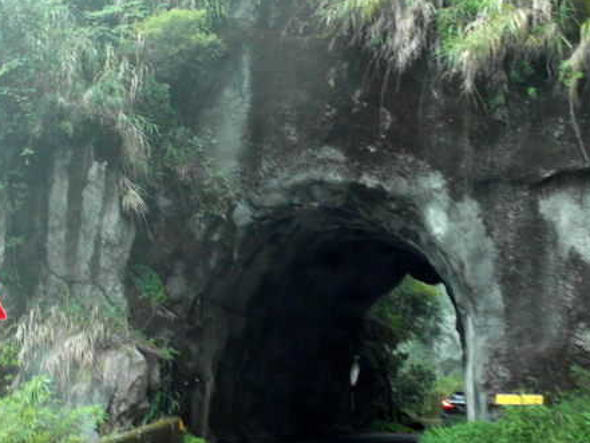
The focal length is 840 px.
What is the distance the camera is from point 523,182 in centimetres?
1546

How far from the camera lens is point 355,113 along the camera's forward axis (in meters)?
16.9

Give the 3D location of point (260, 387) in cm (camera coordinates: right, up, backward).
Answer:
(-95, -452, -2292)

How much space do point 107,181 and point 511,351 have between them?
846 cm

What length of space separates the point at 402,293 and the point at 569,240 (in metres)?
19.1

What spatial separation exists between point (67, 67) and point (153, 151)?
91.8 inches

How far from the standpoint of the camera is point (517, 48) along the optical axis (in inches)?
591

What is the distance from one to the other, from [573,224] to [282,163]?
19.3 ft

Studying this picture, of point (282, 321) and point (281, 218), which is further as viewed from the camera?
point (282, 321)

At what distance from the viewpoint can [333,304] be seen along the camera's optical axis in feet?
86.5

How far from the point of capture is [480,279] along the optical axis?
51.9 ft

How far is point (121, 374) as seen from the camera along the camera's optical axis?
14770 mm

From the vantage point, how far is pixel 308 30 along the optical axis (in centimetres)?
1766

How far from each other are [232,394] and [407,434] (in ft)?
38.8

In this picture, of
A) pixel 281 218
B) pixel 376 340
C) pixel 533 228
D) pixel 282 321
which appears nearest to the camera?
pixel 533 228

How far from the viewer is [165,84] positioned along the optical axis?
1687 centimetres

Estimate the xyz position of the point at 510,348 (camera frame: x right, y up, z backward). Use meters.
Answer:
(3.96, -2.34, -15.39)

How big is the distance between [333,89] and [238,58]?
223 centimetres

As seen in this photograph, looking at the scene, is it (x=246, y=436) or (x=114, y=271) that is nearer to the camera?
(x=114, y=271)

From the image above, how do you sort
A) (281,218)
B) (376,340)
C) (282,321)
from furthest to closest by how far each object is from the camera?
1. (376,340)
2. (282,321)
3. (281,218)

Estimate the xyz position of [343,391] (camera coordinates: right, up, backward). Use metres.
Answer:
(1.74, -6.12, -30.22)

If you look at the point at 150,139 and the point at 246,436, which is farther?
the point at 246,436

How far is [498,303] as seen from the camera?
15.7m
